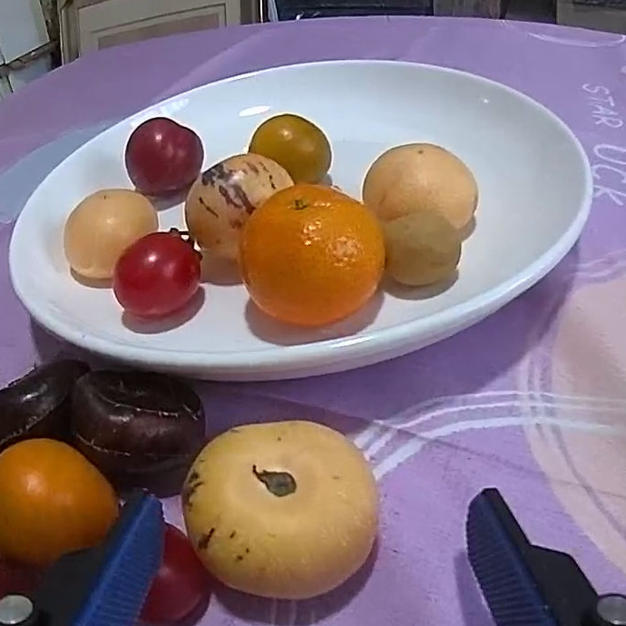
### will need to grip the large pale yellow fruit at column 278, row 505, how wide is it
Approx. 4.4cm.

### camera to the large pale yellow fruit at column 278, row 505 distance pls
Approx. 11.7cm.

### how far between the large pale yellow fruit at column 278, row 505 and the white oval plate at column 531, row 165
Approx. 19.5cm.

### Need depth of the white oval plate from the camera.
Approx. 22.9cm.

